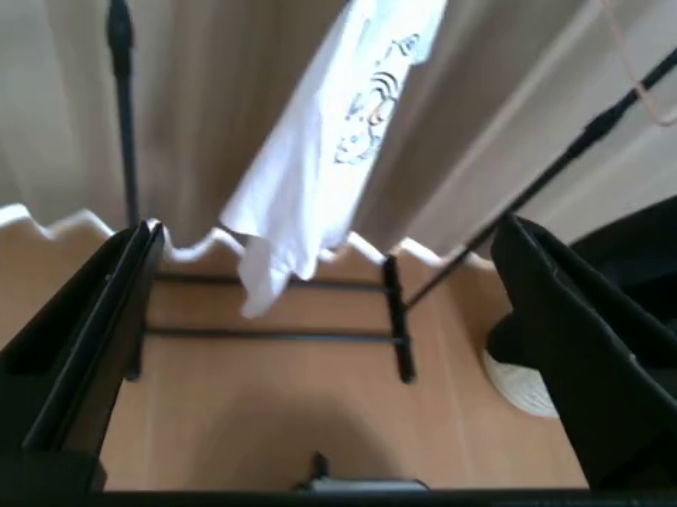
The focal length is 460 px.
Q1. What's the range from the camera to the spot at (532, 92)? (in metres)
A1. The camera is 1.058 m from the spot at (532, 92).

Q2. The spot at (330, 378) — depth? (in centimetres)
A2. Close to 129.2 cm.

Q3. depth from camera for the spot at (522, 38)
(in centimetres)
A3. 86.8 cm.

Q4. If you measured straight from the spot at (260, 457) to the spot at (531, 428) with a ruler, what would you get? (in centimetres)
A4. They're about 80.2 cm apart.

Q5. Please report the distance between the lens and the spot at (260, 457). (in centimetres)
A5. I'd estimate 113.1 cm.

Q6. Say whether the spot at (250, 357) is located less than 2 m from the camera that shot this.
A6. Yes.

